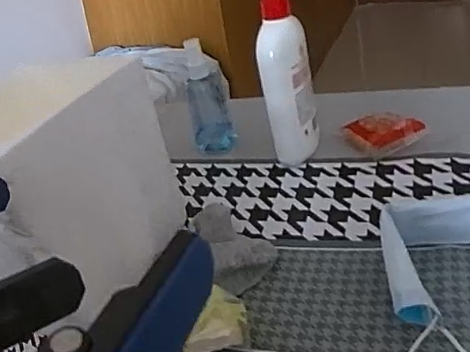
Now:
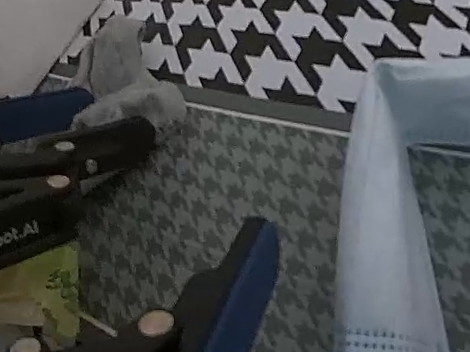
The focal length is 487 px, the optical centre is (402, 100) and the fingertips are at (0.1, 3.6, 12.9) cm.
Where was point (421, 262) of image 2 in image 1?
[421, 285]
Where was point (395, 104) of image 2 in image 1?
[395, 221]
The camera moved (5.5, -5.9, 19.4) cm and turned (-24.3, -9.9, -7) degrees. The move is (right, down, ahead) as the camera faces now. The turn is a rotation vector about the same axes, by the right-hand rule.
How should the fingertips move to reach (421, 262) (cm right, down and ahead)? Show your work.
Same point in image 1: (421, 285)
Lens distortion: significant, but it mostly cancels in the depth
Without the rotation = (421, 285) rotated by (24.3, 9.9, 7) degrees = (494, 78)
Disparity in y = 78 − 262 = -184 px
Pixels from centre = 78 − 100 = -22 px
Depth = (focal length × move down − pixels from centre × move ahead) ÷ disparity = (487 × (-5.9) − (-22) × 19.4) ÷ (-184) = (-2873.3 − (-426.8)) ÷ (-184) = -2446.5 ÷ (-184) = 13.3 cm
Right of the camera ≈ 0.5 cm
Down from the camera ≈ 4.6 cm
Offset = (right, down, depth) − fingertips = (0.5, 4.6, 13.3) − (0.1, 3.6, 12.9) = (0.4, 1.0, 0.4) cm
Would closing now pinch that exact spot? maybe
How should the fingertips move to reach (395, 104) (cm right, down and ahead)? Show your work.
Same point in image 1: (395, 221)
Lens distortion: small
Without the rotation = (395, 221) rotated by (24.3, 9.9, 7) degrees = (478, 15)
Disparity in y = 15 − 104 = -89 px
Pixels from centre = 15 − 100 = -85 px
Depth = (focal length × move down − pixels from centre × move ahead) ÷ disparity = (487 × (-5.9) − (-85) × 19.4) ÷ (-89) = (-2873.3 − (-1649)) ÷ (-89) = -1224.3 ÷ (-89) = 13.8 cm
Right of the camera = (x − centre x) × depth ÷ focal length = (395 − 402) × 13.8 ÷ 487 = -0.2 cm
Down from the camera = (y − centre y) × depth ÷ focal length = (104 − 100) × 13.8 ÷ 487 = 0.1 cm
Offset = (right, down, depth) − fingertips = (-0.2, 0.1, 13.8) − (0.1, 3.6, 12.9) = (-0.3, -3.5, 0.9) cm
Would closing now pinch that exact spot? no
